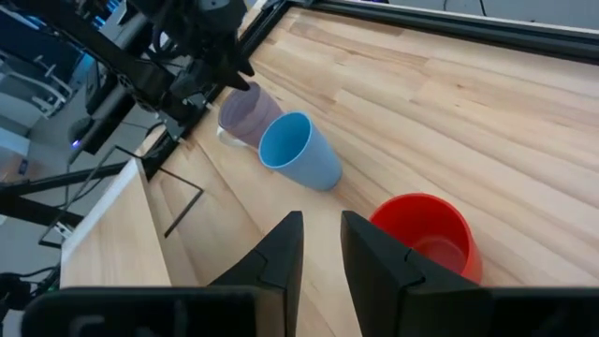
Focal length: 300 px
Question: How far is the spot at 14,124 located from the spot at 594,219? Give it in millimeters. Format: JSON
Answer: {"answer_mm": 5860}

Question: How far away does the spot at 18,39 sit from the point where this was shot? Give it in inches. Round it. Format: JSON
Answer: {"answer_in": 134}

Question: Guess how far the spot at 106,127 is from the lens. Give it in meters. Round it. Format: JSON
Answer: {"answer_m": 1.01}

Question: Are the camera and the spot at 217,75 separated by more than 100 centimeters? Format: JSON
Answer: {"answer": false}

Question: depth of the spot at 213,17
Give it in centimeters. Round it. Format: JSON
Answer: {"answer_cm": 37}

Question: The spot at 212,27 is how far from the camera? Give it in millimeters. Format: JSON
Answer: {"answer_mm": 383}

